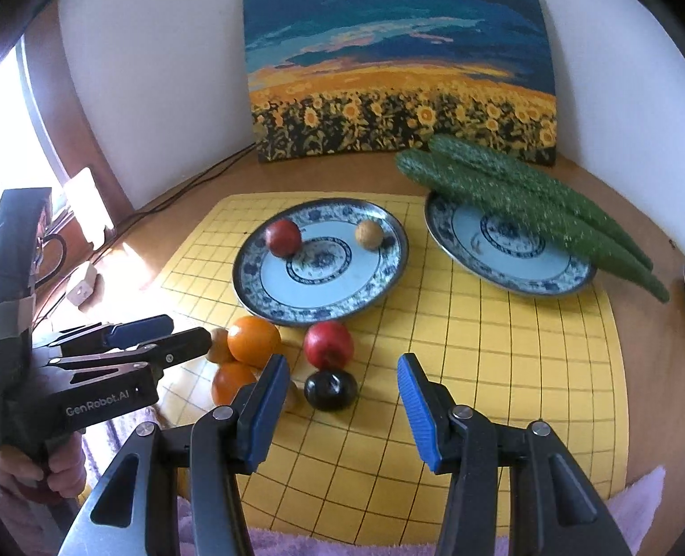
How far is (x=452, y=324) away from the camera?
0.578 feet

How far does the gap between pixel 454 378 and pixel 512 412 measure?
45 mm

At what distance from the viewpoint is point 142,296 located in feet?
0.823

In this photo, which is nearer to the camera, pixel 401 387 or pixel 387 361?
pixel 401 387

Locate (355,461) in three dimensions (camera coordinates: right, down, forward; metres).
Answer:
(0.007, 0.103, 0.128)

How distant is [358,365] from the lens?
6.64 inches

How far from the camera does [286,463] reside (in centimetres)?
13.1

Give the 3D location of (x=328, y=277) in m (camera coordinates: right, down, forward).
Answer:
(-0.011, -0.001, 0.217)

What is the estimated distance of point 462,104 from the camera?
0.312 m

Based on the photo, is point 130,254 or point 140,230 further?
point 140,230

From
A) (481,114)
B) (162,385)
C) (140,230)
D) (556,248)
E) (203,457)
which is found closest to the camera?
(203,457)

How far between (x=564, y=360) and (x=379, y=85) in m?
0.400

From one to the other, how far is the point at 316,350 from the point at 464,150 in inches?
9.47

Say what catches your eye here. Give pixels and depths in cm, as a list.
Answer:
- dark plum (330,390): 13.4 cm
- red fruit (283,238): 22.5 cm
- small tan fruit (369,234): 21.8 cm
- sunflower painting (402,79): 31.3 cm
- blue-patterned plate (273,298): 21.1 cm

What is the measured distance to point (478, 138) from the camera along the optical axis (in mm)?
331

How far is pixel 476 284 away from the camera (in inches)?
7.66

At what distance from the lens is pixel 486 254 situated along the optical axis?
0.205 m

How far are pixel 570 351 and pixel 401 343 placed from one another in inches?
5.12
